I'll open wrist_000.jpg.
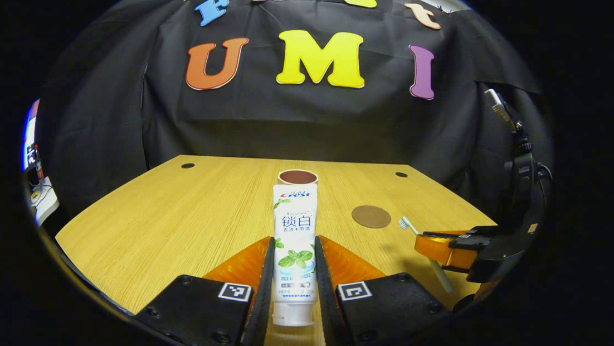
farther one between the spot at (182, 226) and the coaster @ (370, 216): The coaster @ (370, 216)
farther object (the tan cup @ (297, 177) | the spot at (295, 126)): The spot at (295, 126)
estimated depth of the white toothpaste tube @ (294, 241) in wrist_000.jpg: 0.13 m
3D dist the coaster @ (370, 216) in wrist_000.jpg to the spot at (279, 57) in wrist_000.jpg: 0.69 m
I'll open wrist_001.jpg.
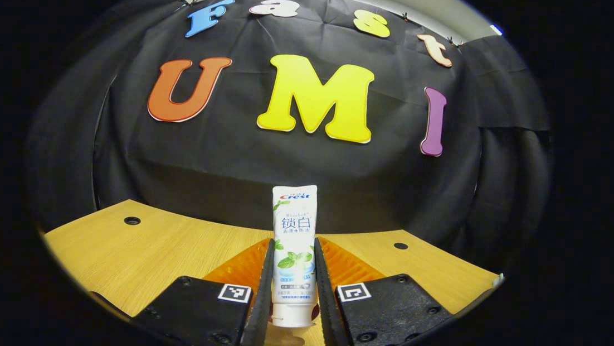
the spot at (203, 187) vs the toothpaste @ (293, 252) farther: The spot at (203, 187)
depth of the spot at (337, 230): 0.53 m
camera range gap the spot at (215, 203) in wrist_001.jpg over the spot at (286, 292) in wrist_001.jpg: 0.36 m
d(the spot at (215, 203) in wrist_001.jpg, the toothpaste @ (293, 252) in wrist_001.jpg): 0.43 m
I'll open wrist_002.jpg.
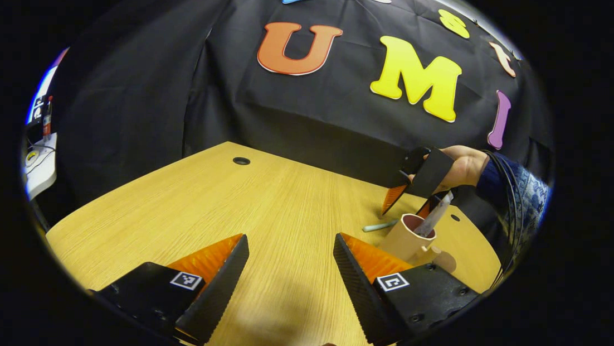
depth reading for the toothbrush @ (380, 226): 0.35 m
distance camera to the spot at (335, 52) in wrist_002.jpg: 0.47 m
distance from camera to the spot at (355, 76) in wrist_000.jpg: 0.58 m
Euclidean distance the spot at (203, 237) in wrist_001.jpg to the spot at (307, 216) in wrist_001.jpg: 0.38 m
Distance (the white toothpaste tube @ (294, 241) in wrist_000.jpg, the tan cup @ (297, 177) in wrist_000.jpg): 0.21 m
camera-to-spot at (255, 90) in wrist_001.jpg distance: 0.46 m
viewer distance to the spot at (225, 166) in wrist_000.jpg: 0.57 m
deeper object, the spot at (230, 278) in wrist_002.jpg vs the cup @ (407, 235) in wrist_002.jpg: The cup @ (407, 235) in wrist_002.jpg
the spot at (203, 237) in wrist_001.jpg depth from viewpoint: 0.36 m
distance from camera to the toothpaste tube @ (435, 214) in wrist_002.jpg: 0.21 m
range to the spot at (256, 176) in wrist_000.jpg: 0.52 m
